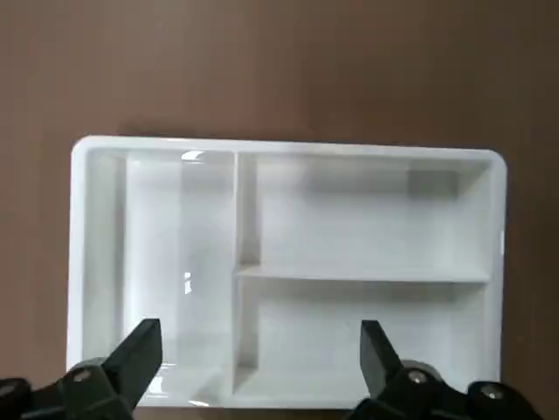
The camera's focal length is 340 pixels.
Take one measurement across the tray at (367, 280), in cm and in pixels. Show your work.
Actual size ≈ 23.6 cm
Edges: (69, 270), (502, 279)
Apparent size = √((502 − 69)² + (279 − 270)²) = 433 px
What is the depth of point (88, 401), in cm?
8.1
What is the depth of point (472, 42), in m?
0.219
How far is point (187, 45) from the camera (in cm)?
21.4
